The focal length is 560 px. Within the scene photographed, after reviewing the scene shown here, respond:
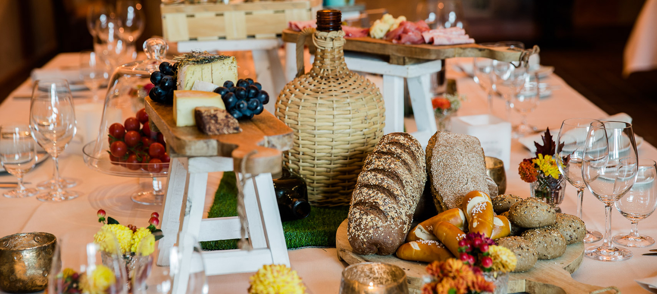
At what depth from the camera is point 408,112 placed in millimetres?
2100

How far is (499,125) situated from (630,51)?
3.07m

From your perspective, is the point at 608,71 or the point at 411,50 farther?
the point at 608,71

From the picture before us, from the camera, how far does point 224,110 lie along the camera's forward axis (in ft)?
2.83

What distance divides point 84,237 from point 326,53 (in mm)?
743

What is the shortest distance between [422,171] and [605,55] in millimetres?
6073

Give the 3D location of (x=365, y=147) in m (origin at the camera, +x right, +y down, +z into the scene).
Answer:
(0.09, 0.00, 1.35)

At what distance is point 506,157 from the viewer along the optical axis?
1.54 m

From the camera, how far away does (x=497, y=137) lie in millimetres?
1506

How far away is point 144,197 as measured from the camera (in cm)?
141

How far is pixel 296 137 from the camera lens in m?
1.32

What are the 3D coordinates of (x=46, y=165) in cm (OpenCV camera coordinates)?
(-82, 5, 164)

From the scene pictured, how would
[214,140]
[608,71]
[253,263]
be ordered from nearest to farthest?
1. [214,140]
2. [253,263]
3. [608,71]

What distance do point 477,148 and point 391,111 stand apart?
0.39 m

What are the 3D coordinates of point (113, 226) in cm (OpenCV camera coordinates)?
(-35, 13, 93)

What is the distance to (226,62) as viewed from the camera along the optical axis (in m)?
1.02

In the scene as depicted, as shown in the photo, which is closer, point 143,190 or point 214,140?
point 214,140

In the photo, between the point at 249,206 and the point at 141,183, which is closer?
the point at 249,206

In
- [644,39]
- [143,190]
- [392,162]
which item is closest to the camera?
[392,162]

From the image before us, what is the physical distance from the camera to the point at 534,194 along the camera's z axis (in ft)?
4.20

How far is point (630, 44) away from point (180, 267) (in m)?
4.15

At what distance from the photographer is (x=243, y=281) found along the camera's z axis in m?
1.01

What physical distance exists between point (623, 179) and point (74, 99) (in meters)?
2.00
